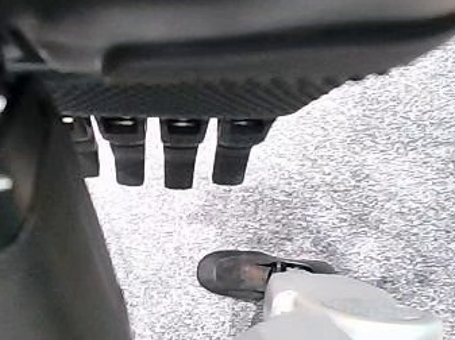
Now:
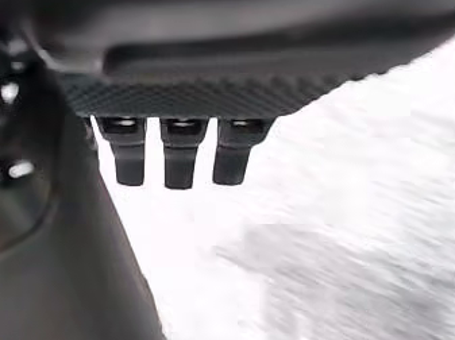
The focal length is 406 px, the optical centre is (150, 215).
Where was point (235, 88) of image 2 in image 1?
on the gripper
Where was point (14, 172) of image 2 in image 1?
moved
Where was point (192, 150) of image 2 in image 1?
on the gripper
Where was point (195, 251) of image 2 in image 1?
hidden
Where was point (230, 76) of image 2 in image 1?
on the gripper
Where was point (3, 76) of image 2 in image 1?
on the gripper
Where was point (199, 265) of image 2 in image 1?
hidden
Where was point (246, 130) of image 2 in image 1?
on the gripper
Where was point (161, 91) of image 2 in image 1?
on the gripper
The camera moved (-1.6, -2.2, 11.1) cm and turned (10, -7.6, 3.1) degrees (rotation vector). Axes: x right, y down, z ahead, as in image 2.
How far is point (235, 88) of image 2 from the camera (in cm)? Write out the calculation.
Match in image 1: it moves with the camera, so can't triangulate
Depth ≈ 7.8 cm
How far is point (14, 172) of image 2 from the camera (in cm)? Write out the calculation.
Match in image 1: it moved, so can't triangulate
Depth ≈ 6.3 cm
